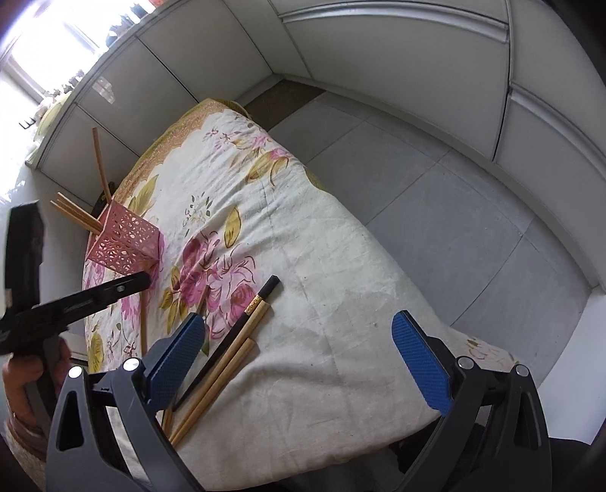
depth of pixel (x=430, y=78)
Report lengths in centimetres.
33.5 centimetres.
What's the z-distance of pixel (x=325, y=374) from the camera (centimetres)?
14.8 centimetres.
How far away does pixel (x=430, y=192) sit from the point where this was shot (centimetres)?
48.9 centimetres.
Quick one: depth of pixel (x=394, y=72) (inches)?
16.1 inches.
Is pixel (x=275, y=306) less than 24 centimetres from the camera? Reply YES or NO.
YES.
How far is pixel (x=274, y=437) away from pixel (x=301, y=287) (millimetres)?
129 millimetres.
